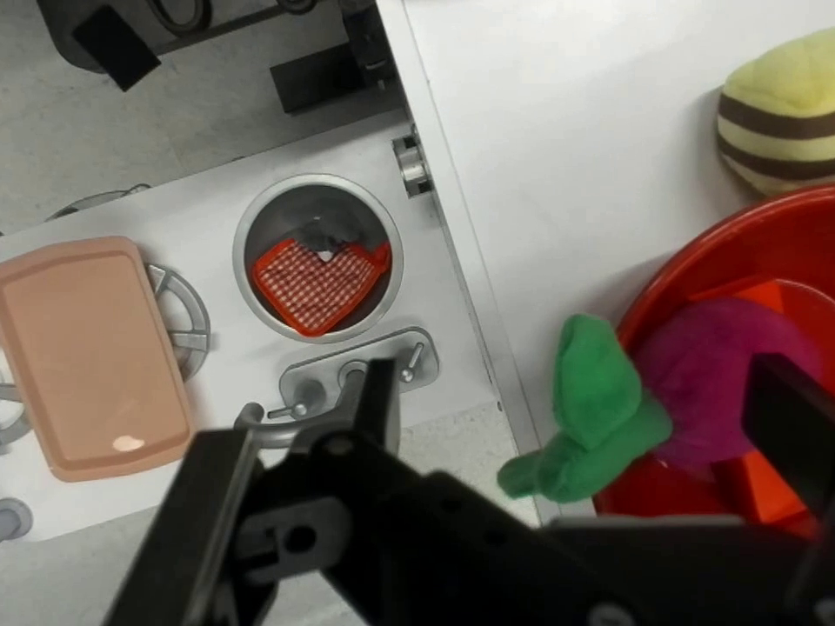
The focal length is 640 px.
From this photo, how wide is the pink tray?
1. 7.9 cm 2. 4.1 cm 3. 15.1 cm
3.
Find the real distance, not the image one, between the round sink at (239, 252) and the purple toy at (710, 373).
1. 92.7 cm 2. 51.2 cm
2.
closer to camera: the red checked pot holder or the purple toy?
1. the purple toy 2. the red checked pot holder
1.
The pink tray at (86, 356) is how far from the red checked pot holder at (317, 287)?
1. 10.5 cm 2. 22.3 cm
2.
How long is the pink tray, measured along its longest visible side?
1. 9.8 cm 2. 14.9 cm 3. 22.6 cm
3.
